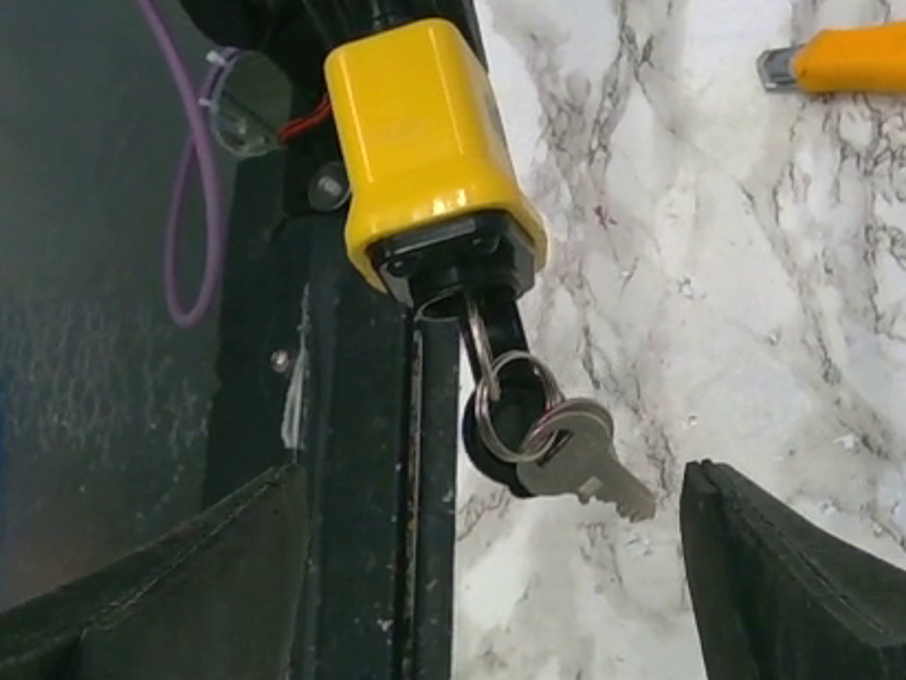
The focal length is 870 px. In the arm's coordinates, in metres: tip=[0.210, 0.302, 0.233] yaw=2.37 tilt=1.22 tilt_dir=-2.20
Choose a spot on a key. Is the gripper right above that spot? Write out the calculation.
Key: at (581, 465)
Where the gripper would land: (534, 499)
Gap right in the picture ≈ 0.008 m
Gap up in the picture ≈ 0.006 m
Picture right, in the arm's axes = (cos(yaw), sin(yaw)) = (cos(2.37), sin(2.37)) = (-0.717, 0.697)
Picture up, in the arm's axes = (-sin(yaw), cos(yaw)) = (-0.697, -0.717)
Move = gap right × picture right + gap up × picture up = 0.008 × (-0.717, 0.697) + 0.006 × (-0.697, -0.717) = (-0.010, 0.001) m
Target = tip + move = (0.210, 0.302) + (-0.010, 0.001) = (0.200, 0.303) m
Length of the move = √((-0.010)² + 0.001²) = 0.010 m
Lined up (within 0.02 m)? 0.010 < 0.02, so yes
